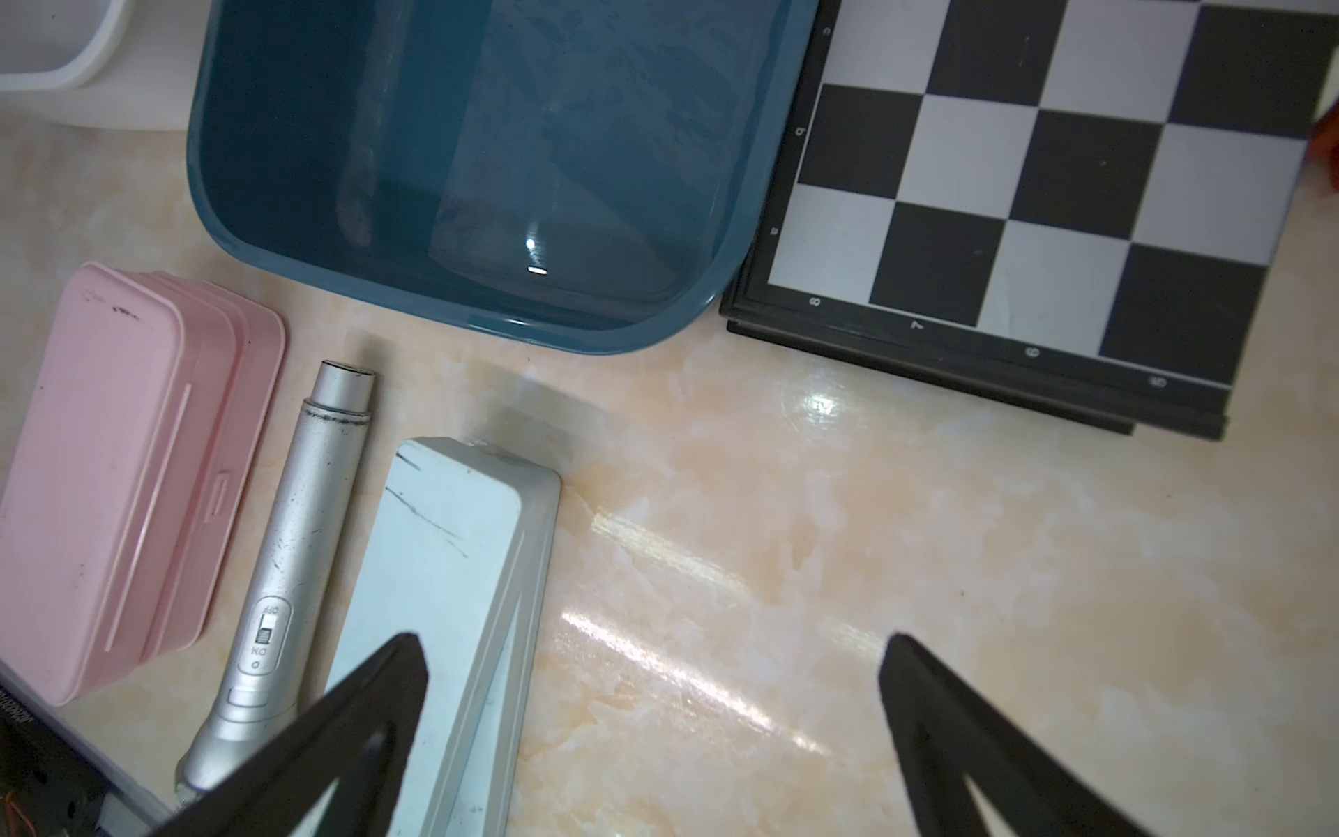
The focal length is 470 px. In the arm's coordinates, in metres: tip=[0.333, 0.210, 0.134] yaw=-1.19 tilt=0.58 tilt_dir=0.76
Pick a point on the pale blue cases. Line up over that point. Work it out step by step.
Pale blue cases: pixel (448, 566)
Going straight down, the gripper lands at: (719, 540)
Error right in the picture ~ -0.106 m
Error up in the picture ~ -0.006 m
Picture right, in the arm's axes = (cos(yaw), sin(yaw)) = (cos(-1.19), sin(-1.19)) = (0.372, -0.928)
Picture up, in the arm's axes = (-sin(yaw), cos(yaw)) = (0.928, 0.372)
Move = error right * picture right + error up * picture up = -0.106 * (0.372, -0.928) + (-0.006) * (0.928, 0.372) = (-0.045, 0.096) m
Target = tip + move = (0.333, 0.210) + (-0.045, 0.096) = (0.288, 0.306) m
Length of the move = sqrt((-0.045)**2 + 0.096**2) = 0.106 m
Lined up to begin with (within 0.02 m)? 0.106 >= 0.02, so no
